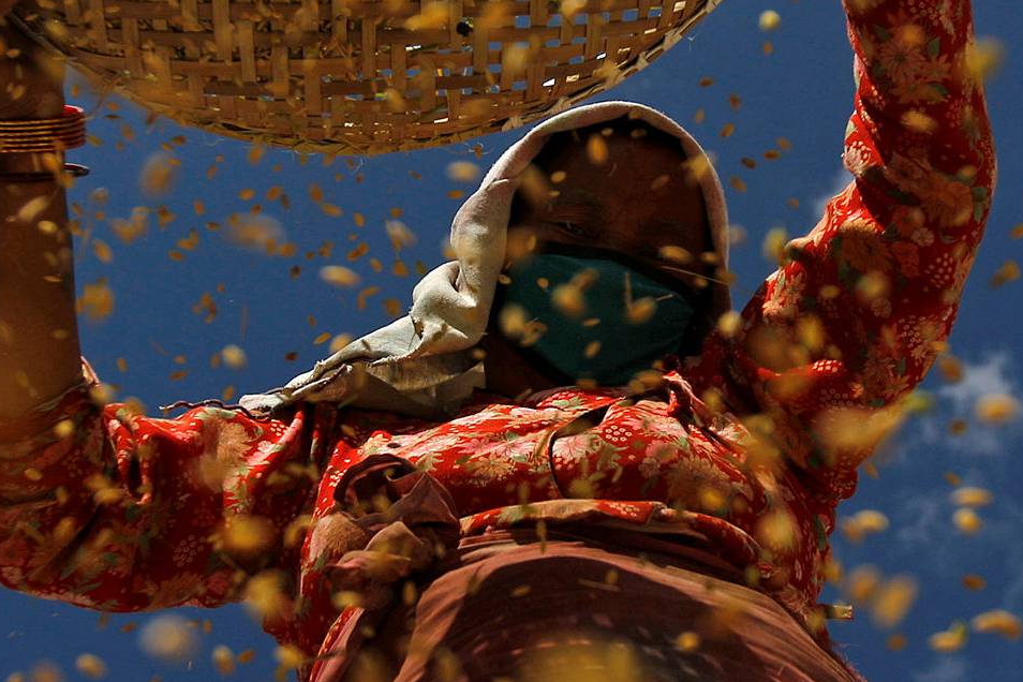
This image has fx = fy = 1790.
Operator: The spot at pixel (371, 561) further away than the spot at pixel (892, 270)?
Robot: No
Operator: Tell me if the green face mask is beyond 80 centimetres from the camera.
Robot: Yes
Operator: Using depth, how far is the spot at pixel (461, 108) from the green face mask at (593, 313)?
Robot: 20.2 centimetres
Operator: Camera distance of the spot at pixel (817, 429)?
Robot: 117.0 centimetres
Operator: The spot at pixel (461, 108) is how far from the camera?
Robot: 107.7 centimetres
